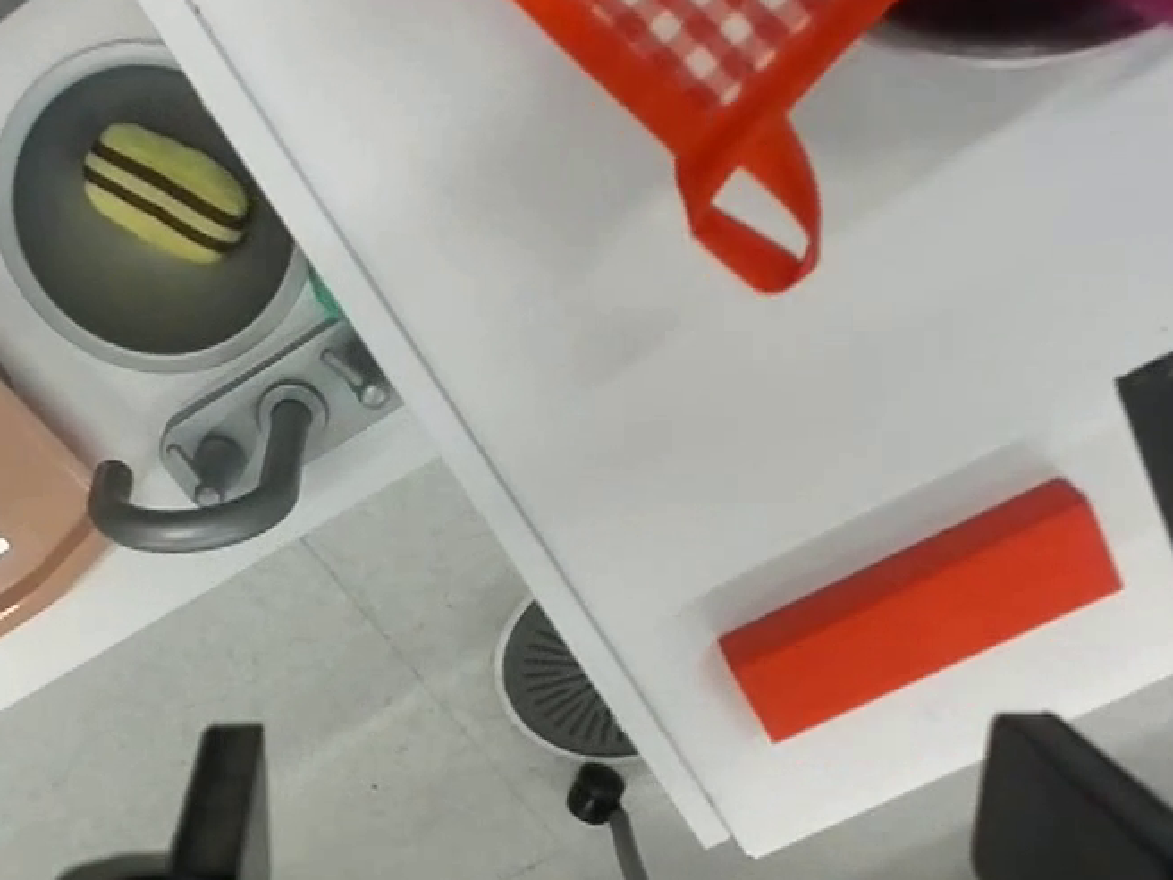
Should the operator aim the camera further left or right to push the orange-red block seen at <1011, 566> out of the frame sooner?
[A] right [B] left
B
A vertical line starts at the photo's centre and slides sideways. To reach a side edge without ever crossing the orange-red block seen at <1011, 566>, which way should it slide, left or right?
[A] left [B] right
A
